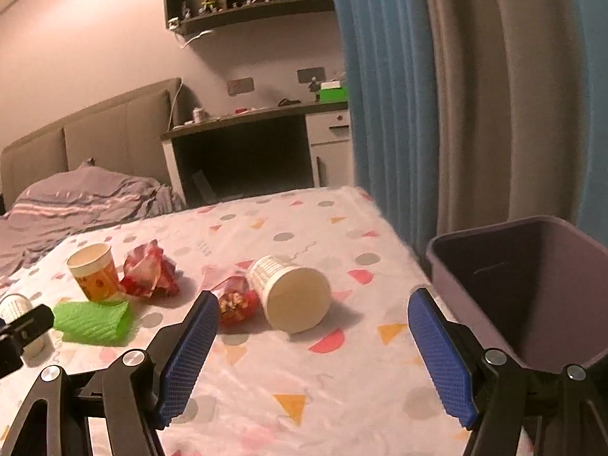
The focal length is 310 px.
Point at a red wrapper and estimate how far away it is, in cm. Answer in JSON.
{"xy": [237, 304], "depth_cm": 29.3}
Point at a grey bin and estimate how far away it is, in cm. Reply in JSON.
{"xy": [550, 292], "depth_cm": 35.3}
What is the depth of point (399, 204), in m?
0.862
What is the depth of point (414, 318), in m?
0.110
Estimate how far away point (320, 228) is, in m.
0.512
